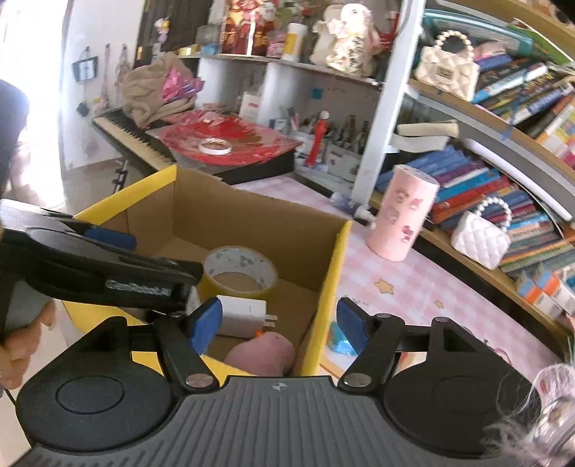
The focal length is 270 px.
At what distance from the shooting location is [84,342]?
6.3cm

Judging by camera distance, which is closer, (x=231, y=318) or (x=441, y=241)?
(x=231, y=318)

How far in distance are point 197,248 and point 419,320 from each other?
1.141 feet

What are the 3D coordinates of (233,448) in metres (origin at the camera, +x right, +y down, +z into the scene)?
(-0.008, 0.037, 0.036)

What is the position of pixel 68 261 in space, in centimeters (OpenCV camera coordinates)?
(-7.9, 0.9, 7.8)

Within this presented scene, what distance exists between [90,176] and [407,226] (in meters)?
2.544

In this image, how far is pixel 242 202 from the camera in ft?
1.055

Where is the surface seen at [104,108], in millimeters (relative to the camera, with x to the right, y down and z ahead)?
(-1544, -1157, 1805)

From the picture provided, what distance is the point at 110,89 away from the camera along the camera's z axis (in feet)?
5.742

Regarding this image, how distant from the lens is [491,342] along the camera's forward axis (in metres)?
0.324

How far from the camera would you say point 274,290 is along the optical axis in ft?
1.135

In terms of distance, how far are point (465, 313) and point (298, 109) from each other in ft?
2.679

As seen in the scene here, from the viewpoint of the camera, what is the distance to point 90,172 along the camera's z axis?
2.002 m

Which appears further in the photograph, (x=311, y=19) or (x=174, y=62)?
(x=174, y=62)

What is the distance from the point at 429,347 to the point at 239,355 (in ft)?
0.602

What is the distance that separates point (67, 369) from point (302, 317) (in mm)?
290

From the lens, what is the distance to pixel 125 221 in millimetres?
267

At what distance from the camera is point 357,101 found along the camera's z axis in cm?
78.2

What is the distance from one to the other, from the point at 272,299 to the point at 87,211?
0.781 feet

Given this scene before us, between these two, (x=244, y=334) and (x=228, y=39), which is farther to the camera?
(x=228, y=39)

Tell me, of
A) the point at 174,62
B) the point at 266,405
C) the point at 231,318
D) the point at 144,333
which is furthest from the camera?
the point at 174,62

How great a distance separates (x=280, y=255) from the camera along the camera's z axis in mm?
341

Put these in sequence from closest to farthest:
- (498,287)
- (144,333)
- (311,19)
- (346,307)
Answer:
1. (144,333)
2. (346,307)
3. (498,287)
4. (311,19)
